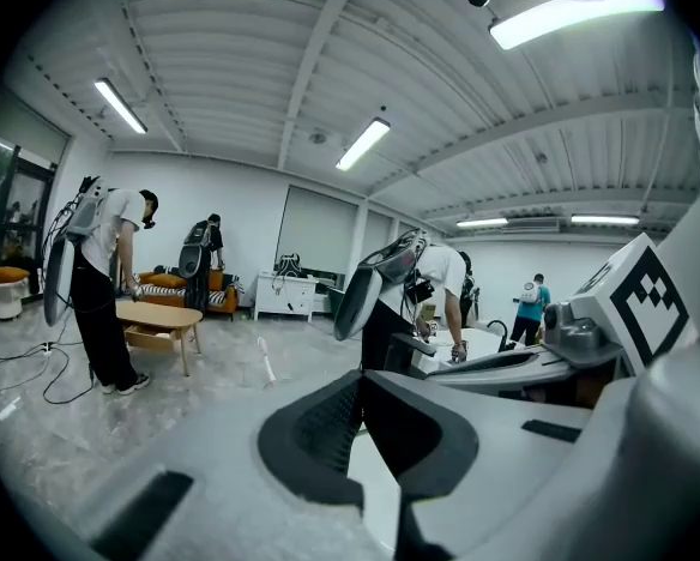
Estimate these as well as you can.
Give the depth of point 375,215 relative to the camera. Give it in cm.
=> 422.4 cm
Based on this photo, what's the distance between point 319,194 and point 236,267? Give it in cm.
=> 218.8 cm
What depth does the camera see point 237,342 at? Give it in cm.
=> 190.6 cm
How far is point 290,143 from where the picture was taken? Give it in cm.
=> 237.9 cm
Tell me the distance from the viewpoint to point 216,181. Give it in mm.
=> 2630 mm
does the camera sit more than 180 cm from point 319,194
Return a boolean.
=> True
